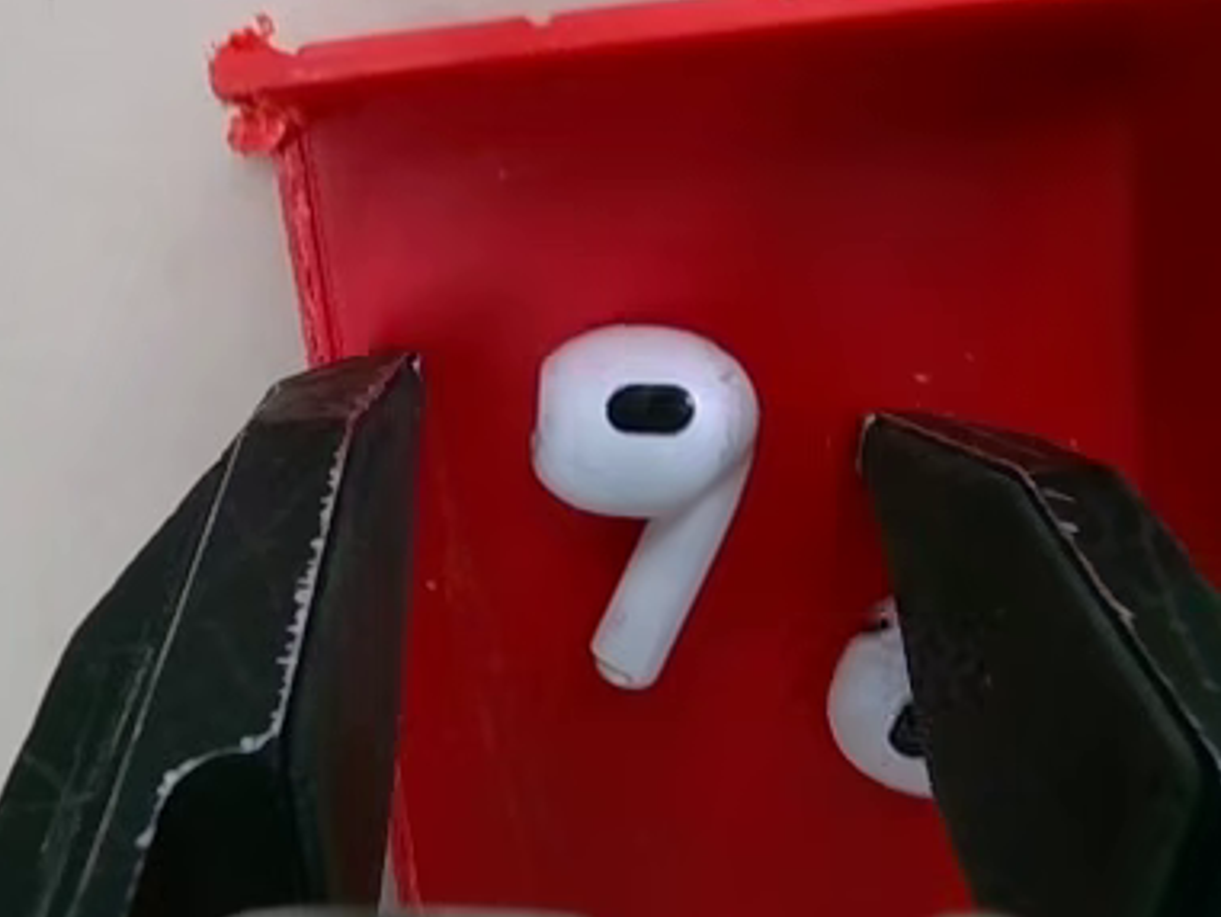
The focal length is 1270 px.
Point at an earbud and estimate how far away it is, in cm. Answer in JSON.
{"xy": [648, 412], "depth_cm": 9.9}
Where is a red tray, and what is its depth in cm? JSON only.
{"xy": [1075, 197], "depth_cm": 10.5}
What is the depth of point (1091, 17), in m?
0.091
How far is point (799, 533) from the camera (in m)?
0.112
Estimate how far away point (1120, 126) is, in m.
0.102
